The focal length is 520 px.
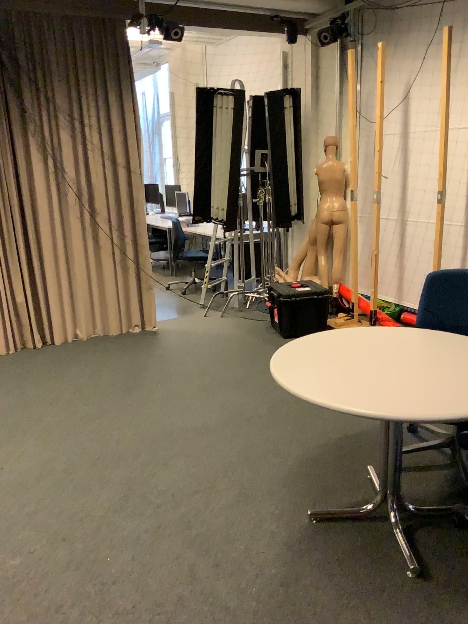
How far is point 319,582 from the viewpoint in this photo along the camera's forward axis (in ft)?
6.31

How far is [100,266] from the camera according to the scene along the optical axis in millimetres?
4797

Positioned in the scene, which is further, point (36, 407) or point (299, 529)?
point (36, 407)

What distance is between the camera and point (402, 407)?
168 cm

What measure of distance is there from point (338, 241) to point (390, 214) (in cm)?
54

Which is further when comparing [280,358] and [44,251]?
[44,251]

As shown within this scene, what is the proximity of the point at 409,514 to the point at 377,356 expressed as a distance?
0.70 metres

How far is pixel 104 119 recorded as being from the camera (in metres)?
4.53

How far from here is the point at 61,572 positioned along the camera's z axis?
6.62 feet

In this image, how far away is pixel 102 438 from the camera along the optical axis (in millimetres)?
3012

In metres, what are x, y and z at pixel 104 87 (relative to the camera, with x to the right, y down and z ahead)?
(-1.11, -1.88, 4.48)

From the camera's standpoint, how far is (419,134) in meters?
4.24

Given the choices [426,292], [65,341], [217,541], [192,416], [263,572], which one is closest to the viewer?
[263,572]

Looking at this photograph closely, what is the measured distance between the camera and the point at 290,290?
4703mm

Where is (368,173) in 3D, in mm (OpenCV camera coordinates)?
(1210, -1183, 4637)

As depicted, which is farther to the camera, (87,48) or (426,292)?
(87,48)

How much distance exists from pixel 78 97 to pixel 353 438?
3.53 meters

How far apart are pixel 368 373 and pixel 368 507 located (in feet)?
2.28

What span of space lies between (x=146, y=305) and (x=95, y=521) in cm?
283

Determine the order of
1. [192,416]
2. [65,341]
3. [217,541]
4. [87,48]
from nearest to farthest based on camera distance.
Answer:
[217,541]
[192,416]
[87,48]
[65,341]

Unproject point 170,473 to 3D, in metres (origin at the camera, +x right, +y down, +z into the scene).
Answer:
(-0.32, 0.86, 2.66)

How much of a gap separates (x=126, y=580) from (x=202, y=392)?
170cm

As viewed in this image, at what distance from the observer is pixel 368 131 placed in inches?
181
